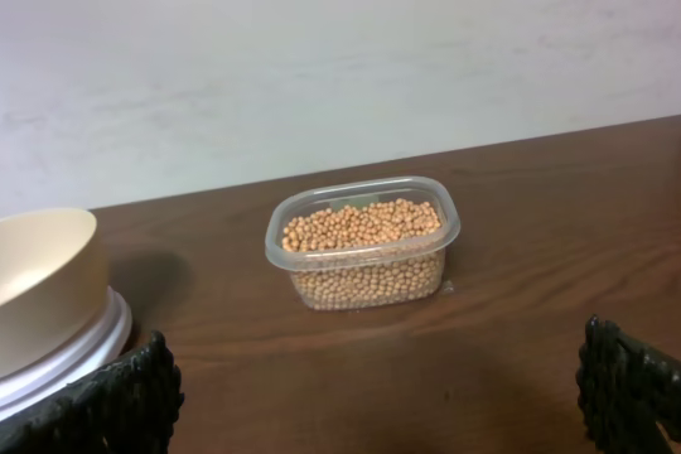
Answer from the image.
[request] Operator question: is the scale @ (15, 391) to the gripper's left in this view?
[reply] yes
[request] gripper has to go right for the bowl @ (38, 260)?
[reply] no
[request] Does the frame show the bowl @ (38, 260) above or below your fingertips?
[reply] above
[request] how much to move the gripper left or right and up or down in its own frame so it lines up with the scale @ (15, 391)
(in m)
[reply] 0.25 meters to the left; 0.15 meters down
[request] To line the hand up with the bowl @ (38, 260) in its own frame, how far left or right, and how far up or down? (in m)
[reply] 0.31 meters to the left; 0.11 meters down
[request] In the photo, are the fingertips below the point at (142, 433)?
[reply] no
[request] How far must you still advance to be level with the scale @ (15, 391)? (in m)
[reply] 0.14 meters
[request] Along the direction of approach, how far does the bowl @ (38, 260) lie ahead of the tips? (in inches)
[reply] 10 inches
